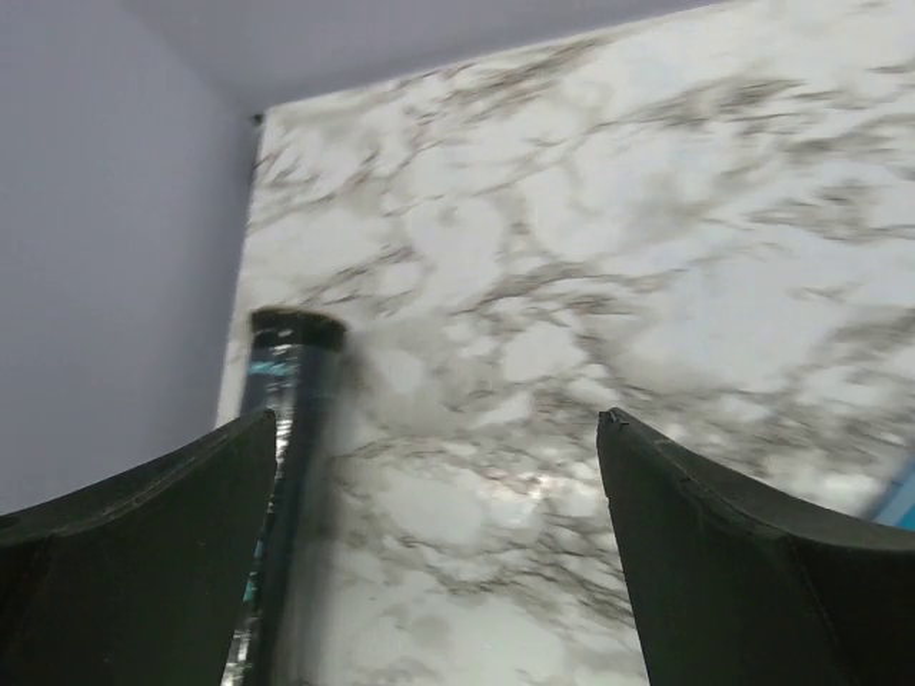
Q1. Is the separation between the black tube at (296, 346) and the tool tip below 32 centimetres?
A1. Yes

